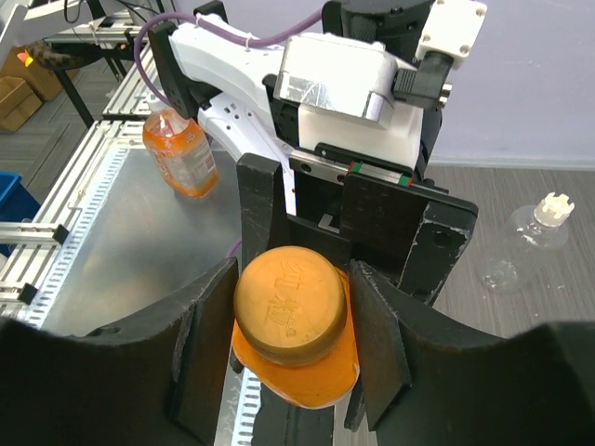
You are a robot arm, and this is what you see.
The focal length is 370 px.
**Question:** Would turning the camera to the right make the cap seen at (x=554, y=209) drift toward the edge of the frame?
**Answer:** No

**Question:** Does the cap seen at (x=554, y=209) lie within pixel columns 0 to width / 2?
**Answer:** No

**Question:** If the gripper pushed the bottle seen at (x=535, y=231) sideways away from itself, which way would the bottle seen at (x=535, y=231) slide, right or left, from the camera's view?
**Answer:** Right

